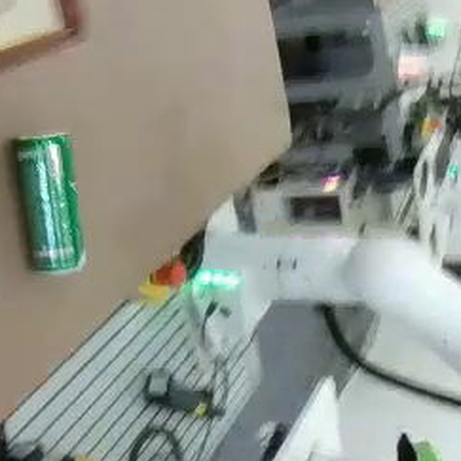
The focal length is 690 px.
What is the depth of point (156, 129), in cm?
83.6
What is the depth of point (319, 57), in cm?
262.3
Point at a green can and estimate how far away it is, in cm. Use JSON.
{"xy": [44, 156], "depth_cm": 61.0}
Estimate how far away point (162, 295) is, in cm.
101.6
